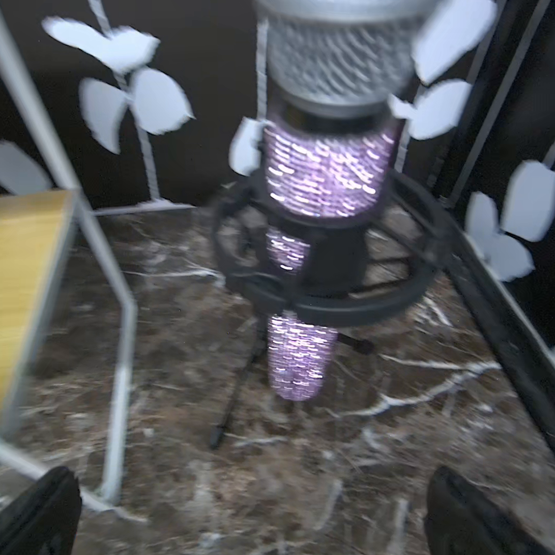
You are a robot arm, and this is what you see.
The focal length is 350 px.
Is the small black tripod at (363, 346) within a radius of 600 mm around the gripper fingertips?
yes
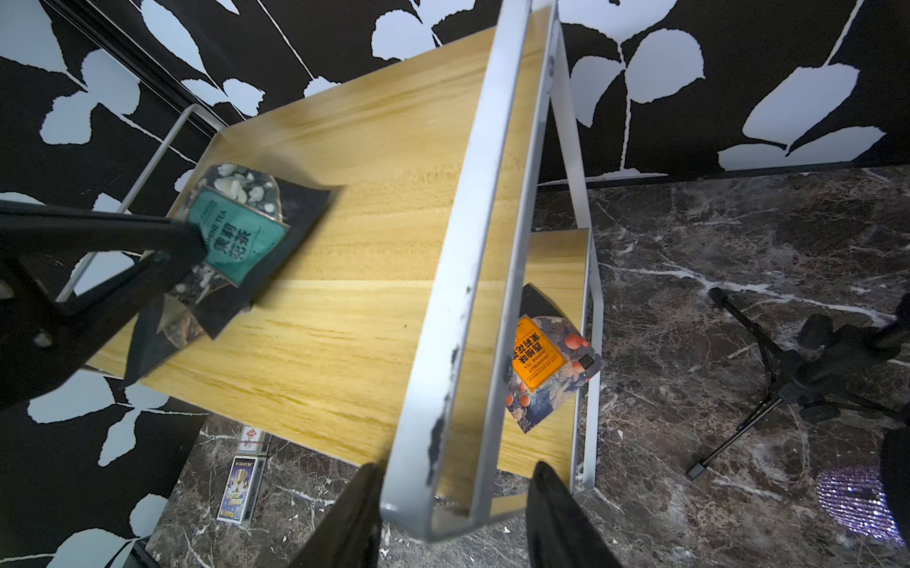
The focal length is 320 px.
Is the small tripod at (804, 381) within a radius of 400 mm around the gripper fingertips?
yes
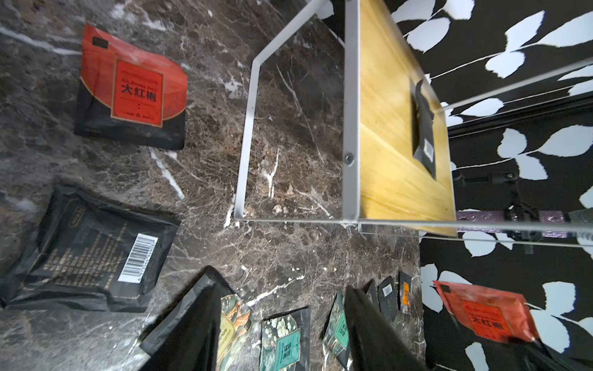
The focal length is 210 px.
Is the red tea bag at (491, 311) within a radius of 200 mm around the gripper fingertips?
no
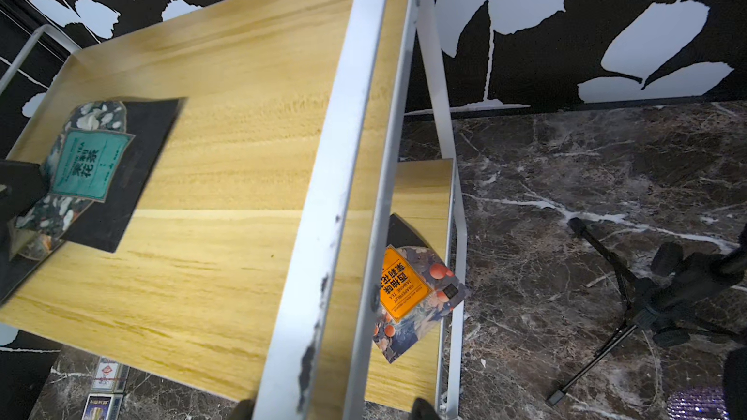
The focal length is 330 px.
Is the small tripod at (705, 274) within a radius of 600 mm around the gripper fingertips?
yes
